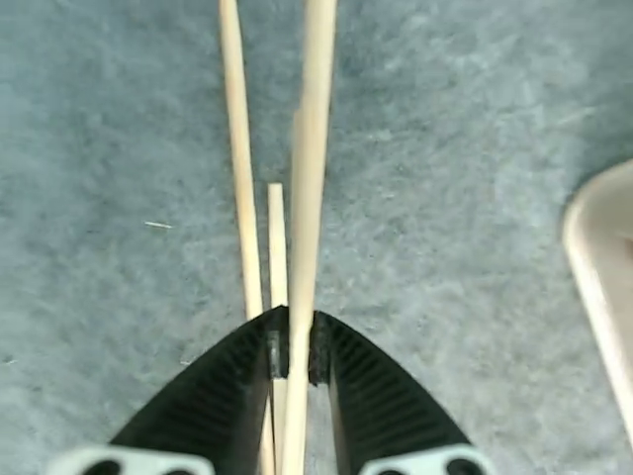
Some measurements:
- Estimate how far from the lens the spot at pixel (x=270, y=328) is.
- The camera is separated from the spot at pixel (x=270, y=328) by 118 millimetres.
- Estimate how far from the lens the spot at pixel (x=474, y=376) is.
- The camera is separated from the spot at pixel (x=474, y=376) by 168 millimetres.
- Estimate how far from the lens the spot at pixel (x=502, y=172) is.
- The camera is separated from the spot at pixel (x=502, y=172) by 146 millimetres.
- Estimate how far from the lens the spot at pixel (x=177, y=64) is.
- The camera is separated from the spot at pixel (x=177, y=64) by 135 millimetres.
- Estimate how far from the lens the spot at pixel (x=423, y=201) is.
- The camera is separated from the spot at pixel (x=423, y=201) by 149 millimetres.
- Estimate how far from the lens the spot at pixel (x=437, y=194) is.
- The camera is separated from the spot at pixel (x=437, y=194) by 148 millimetres.
